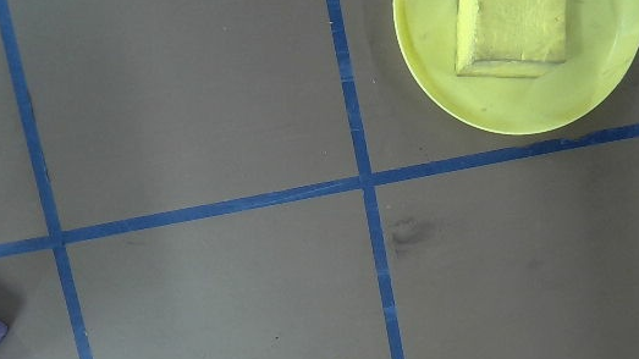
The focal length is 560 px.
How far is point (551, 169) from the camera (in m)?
0.44
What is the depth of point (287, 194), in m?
0.44
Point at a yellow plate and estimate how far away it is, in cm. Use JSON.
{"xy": [434, 66], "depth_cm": 42.7}
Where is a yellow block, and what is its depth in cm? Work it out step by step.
Position in the image: (516, 18)
Opposite edges: (457, 21), (566, 23)
Size in pixels = √((566 − 457)² + (23 − 21)²) = 109 px
Physical size ≈ 7.5 cm
Depth = focal length × physical size / size in pixels = 560 × 7.5 / 109 = 38.5 cm
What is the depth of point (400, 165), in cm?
43.9
